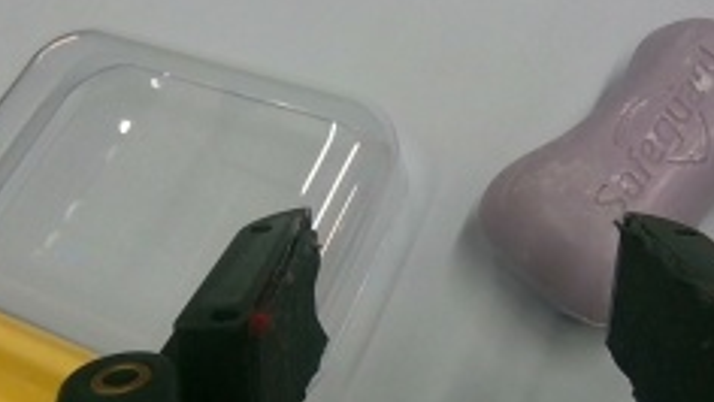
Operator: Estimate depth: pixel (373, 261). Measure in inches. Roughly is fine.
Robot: 7
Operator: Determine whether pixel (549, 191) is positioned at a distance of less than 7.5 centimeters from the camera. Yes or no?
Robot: No
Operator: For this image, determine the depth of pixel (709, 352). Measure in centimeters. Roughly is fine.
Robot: 7
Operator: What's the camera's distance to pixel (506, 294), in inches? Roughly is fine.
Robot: 7
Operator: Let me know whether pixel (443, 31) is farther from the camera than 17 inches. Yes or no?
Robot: No
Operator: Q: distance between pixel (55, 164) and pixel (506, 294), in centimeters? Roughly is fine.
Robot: 16
